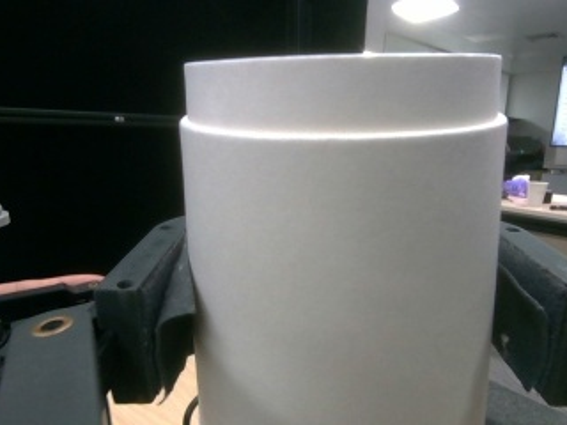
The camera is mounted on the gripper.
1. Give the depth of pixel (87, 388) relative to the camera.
2.0 in
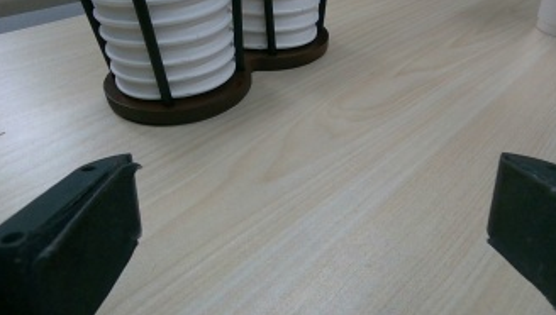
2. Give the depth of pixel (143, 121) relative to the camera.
9.3 in
